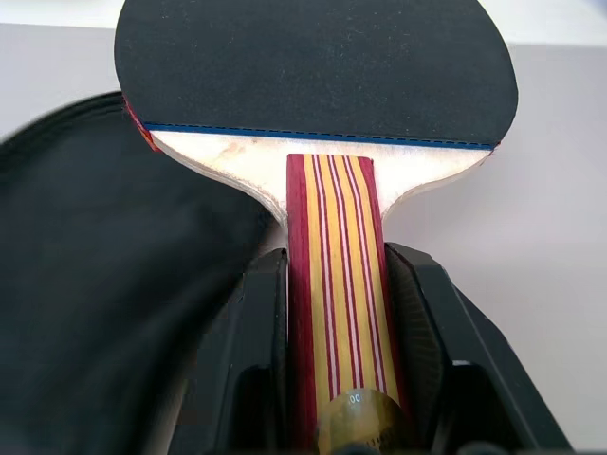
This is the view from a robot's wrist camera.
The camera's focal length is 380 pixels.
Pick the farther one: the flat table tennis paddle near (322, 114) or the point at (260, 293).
the flat table tennis paddle near (322, 114)
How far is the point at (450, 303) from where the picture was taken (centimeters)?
6.8 cm
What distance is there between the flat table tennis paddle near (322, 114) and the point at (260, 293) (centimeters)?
7.4 cm
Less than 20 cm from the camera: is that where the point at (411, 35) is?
yes
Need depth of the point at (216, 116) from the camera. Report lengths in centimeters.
11.7 cm
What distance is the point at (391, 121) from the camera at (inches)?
4.9 in
